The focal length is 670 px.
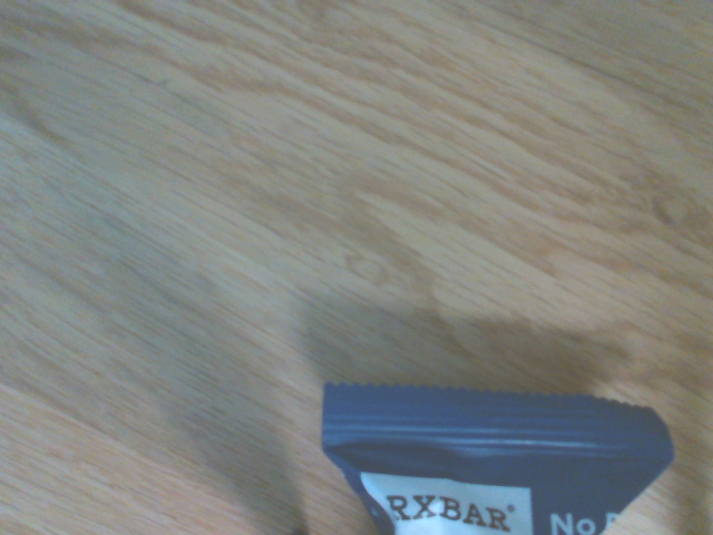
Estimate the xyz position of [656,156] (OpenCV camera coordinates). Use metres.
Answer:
(0.057, -0.020, 0.130)

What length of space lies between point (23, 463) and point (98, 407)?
0.069ft

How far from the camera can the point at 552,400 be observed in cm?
12.8

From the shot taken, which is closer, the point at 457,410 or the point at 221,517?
the point at 457,410

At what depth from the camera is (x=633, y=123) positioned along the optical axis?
129mm

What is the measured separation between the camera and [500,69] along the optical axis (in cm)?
12.8

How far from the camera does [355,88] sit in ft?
0.424

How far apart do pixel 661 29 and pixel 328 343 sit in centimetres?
8.7

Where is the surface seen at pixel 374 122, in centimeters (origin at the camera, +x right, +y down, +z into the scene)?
(0.3, -2.7, 13.0)

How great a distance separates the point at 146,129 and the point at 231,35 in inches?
0.97

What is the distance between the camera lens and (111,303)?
0.455 ft

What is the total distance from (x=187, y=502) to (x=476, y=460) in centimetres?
6.4

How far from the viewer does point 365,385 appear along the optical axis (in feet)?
0.420

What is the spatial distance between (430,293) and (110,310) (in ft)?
0.214

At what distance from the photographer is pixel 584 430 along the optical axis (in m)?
0.125

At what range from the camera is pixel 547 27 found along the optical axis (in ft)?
0.415

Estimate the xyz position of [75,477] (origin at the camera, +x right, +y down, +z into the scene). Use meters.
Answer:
(-0.060, 0.046, 0.145)

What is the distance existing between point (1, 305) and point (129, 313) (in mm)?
26

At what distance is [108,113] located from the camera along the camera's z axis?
132 millimetres
